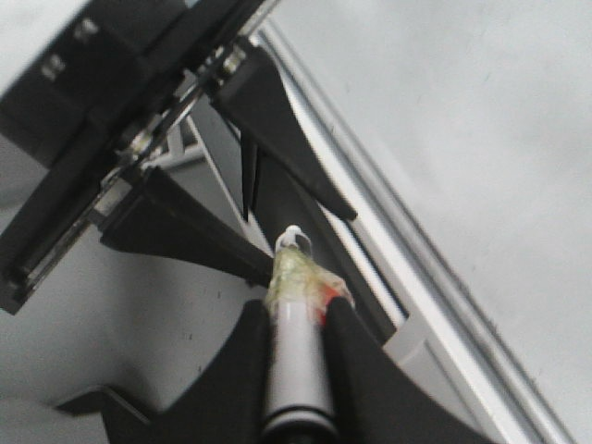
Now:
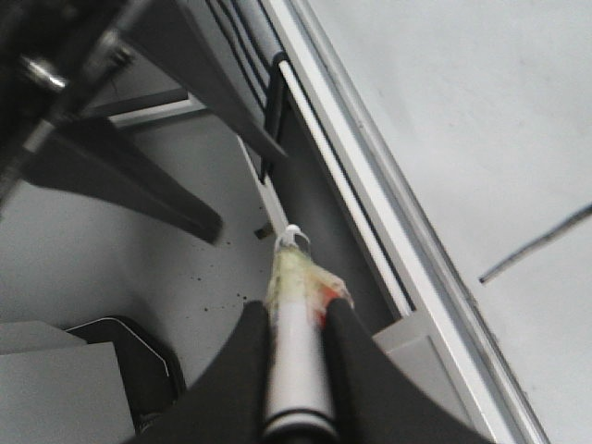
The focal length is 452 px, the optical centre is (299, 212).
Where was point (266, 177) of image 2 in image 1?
[249, 213]
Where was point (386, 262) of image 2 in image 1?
[373, 272]
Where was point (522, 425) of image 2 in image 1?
[535, 418]
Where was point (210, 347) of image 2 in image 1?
hidden
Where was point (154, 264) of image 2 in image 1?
[142, 325]
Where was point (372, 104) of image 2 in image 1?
[338, 108]
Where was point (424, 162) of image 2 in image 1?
[395, 152]
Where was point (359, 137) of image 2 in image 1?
[331, 146]
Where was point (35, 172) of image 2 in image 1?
moved
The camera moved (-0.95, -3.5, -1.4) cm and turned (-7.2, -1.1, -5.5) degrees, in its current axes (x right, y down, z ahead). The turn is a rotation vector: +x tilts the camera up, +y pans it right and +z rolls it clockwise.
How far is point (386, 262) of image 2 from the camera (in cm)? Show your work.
Same point in image 1: (373, 272)
Lens distortion: small
With the camera's turn undone = (373, 272) rotated by (7.2, 1.1, 5.5) degrees = (378, 222)
Shift in y = 222 − 262 = -40 px
Pixels from centre = 222 − 212 = 10 px
Depth = (focal length × move down − pixels from centre × move ahead) ÷ shift = (452 × (-3.5) − 10 × (-1.4)) ÷ (-40) = (-1582 − (-14)) ÷ (-40) = -1568 ÷ (-40) = 39.2 cm
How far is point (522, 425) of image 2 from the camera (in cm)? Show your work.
Same point in image 1: (535, 418)
Lens distortion: small
With the camera's turn undone = (535, 418) rotated by (7.2, 1.1, 5.5) degrees = (517, 375)
Shift in y = 375 − 425 = -50 px
Pixels from centre = 375 − 212 = 163 px
Depth = (focal length × move down − pixels from centre × move ahead) ÷ shift = (452 × (-3.5) − 163 × (-1.4)) ÷ (-50) = (-1582 − (-228.2)) ÷ (-50) = -1353.8 ÷ (-50) = 27.1 cm
